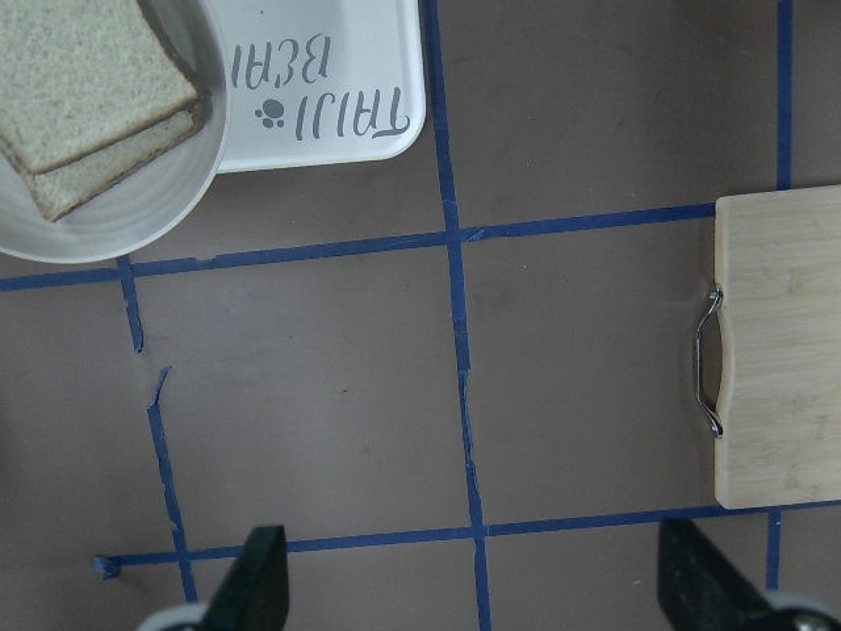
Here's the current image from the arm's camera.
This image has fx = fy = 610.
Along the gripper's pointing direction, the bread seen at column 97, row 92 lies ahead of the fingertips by 0.17 m.
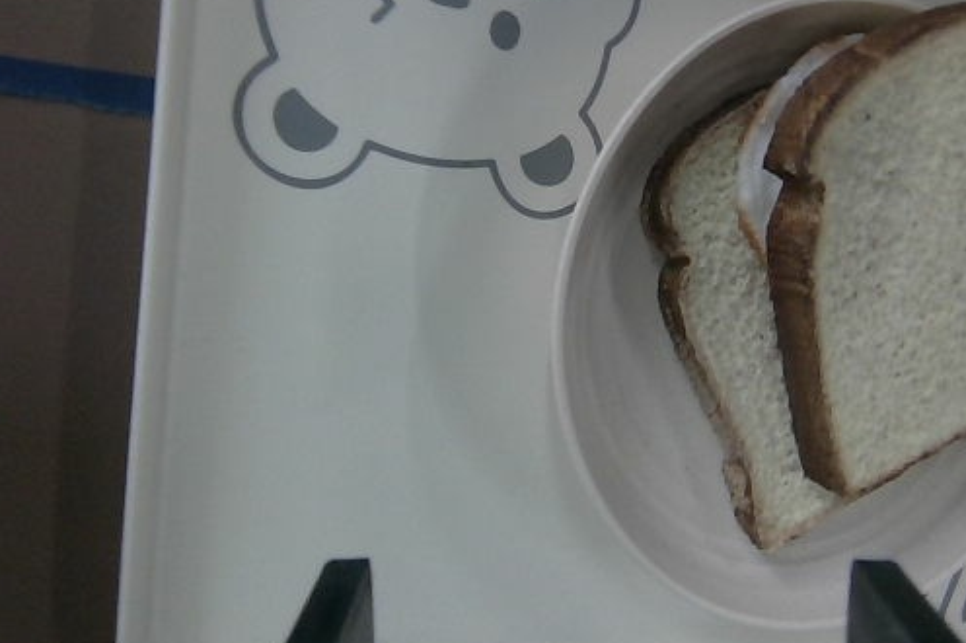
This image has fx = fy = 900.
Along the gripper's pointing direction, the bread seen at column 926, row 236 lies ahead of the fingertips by 0.11 m.
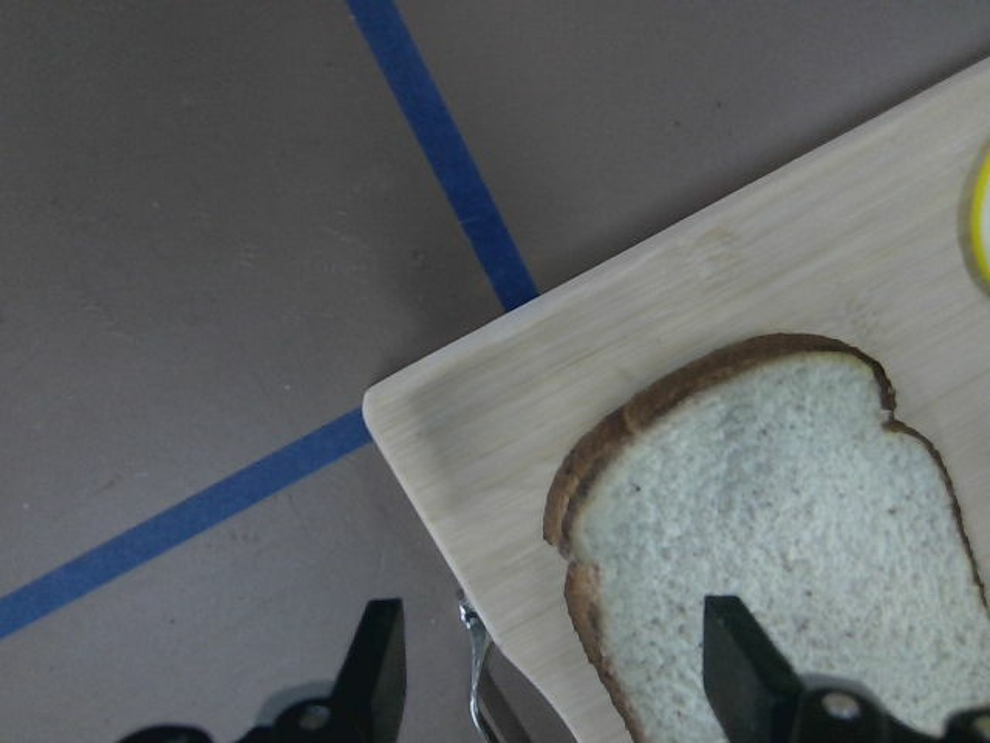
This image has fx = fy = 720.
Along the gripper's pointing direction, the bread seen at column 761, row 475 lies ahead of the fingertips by 0.02 m.
